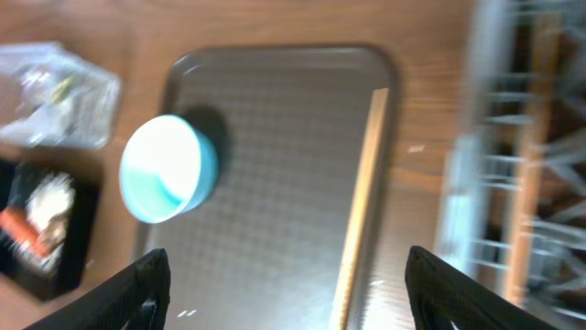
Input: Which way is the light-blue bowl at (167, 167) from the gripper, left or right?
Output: Left.
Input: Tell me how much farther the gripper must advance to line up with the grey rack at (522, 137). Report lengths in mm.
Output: 145 mm.
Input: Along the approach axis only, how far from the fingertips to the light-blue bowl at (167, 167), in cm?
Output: 28.6 cm.
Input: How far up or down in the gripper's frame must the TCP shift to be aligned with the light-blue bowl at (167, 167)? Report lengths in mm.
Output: 98 mm down.
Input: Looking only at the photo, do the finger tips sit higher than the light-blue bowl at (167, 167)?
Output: No.
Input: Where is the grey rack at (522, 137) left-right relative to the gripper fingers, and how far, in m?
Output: 0.178 m right.
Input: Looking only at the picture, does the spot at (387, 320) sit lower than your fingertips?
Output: Yes.
